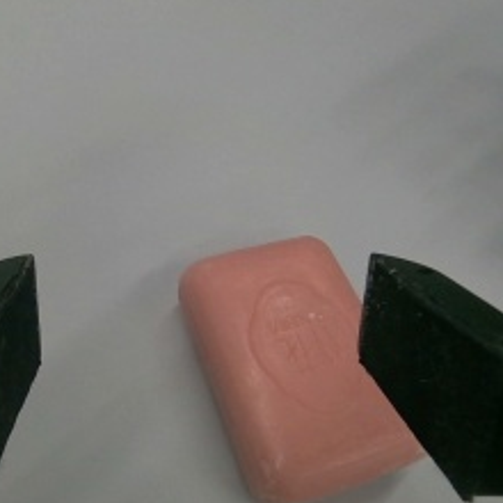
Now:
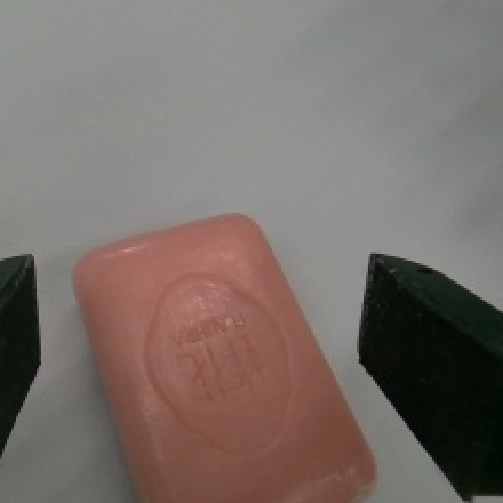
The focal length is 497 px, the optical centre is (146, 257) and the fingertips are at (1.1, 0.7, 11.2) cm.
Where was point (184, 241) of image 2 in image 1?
[271, 254]
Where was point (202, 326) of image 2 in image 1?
[292, 318]
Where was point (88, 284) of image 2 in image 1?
[195, 288]
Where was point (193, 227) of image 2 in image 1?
[277, 244]
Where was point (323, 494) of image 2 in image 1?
[395, 446]
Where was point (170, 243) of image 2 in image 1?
[261, 256]
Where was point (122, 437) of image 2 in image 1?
[228, 404]
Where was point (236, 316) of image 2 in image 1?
[317, 311]
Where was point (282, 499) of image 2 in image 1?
[363, 448]
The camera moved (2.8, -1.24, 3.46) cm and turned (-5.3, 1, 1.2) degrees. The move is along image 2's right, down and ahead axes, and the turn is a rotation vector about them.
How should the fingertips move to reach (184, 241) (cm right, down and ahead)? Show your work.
Match in image 1: (271, 254)
Lens distortion: small
With the camera's turn undone = (271, 254) rotated by (5.3, -1, -1.2) degrees = (262, 205)
Disparity in x = 262 - 184 = 78 px
Pixels from centre = 262 - 146 = 116 px
Depth = (focal length · move right - pixels from centre · move ahead) / disparity = (497 · 2.8 - 116 · 3.46) / 78 = (1391.6 - 401.36) / 78 = 990.24 / 78 = 12.7 cm
Right of the camera = (x - centre x) · depth / focal length = (184 - 146) · 12.7 / 497 = 1.0 cm
Down from the camera = (y - centre y) · depth / focal length = (241 - 257) · 12.7 / 497 = -0.4 cm
Offset = (right, down, depth) - fingertips = (1.0, -0.4, 12.7) - (1.1, 0.7, 11.2) = (-0.1, -1.1, 1.5) cm
Between the fingers? no
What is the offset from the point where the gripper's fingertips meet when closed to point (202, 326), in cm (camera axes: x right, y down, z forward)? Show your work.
Match in image 1: (292, 318)
Lens distortion: small
With the camera's turn undone = (292, 318) rotated by (5.3, -1, -1.2) degrees = (282, 269)
Disparity in x = 282 - 202 = 80 px
Pixels from centre = 282 - 146 = 136 px
Depth = (focal length · move right - pixels from centre · move ahead) / disparity = (497 · 2.8 - 136 · 3.46) / 80 = (1391.6 - 470.56) / 80 = 921.04 / 80 = 11.5 cm
Right of the camera = (x - centre x) · depth / focal length = (202 - 146) · 11.5 / 497 = 1.3 cm
Down from the camera = (y - centre y) · depth / focal length = (326 - 257) · 11.5 / 497 = 1.6 cm
Offset = (right, down, depth) - fingertips = (1.3, 1.6, 11.5) - (1.1, 0.7, 11.2) = (0.2, 0.9, 0.3) cm
Between the fingers? yes
